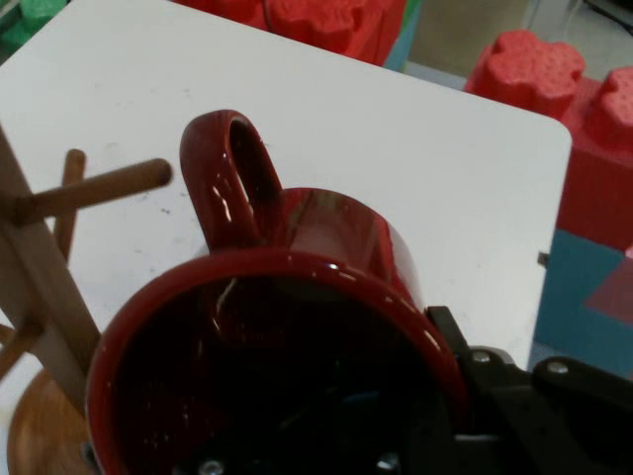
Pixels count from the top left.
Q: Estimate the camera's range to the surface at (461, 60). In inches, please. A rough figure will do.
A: 60 inches.
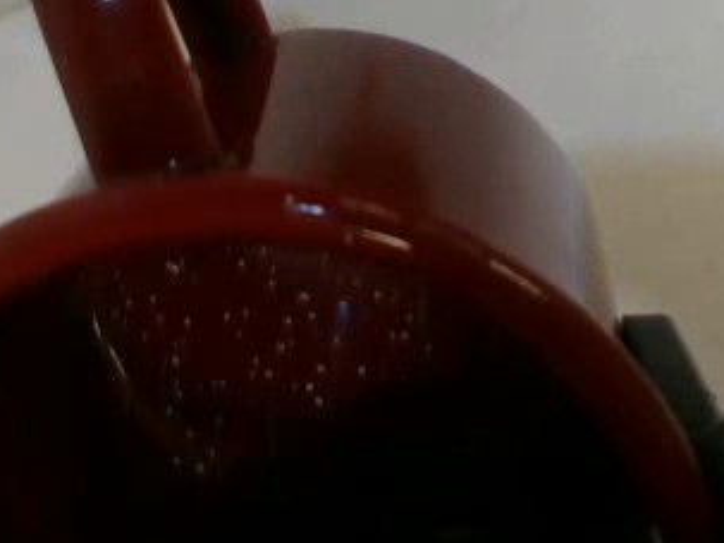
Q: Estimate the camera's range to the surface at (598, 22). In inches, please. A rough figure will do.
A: 13 inches.
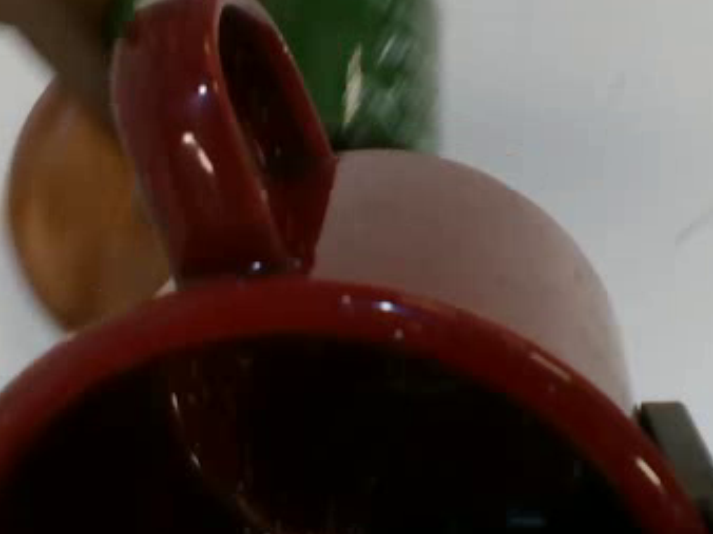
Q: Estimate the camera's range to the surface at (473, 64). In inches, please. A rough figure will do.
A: 19 inches.
